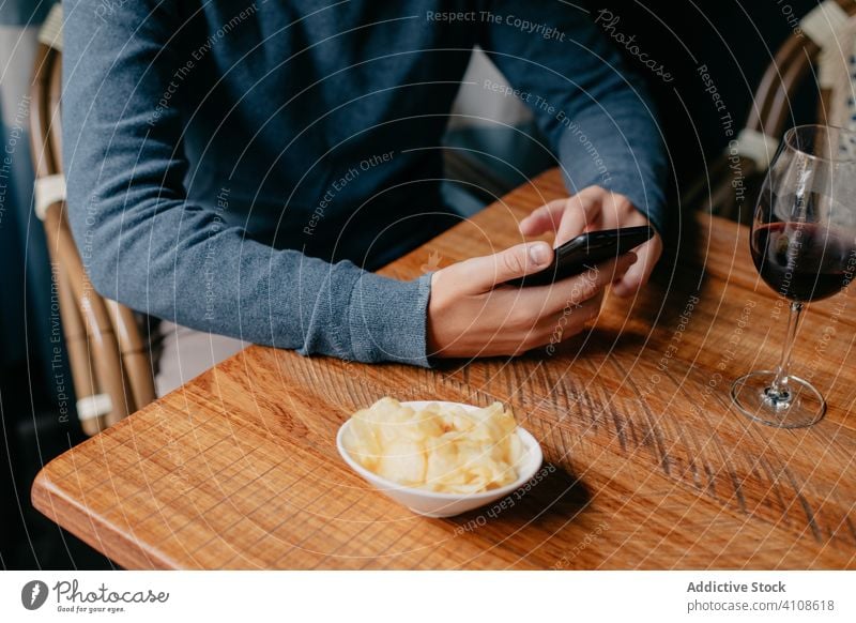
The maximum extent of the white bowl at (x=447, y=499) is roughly 130 millimeters.
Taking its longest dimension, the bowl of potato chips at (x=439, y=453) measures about 147 millimeters.
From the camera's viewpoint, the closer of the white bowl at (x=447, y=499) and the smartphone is the white bowl.
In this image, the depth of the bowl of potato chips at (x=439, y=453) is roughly 893 millimeters.
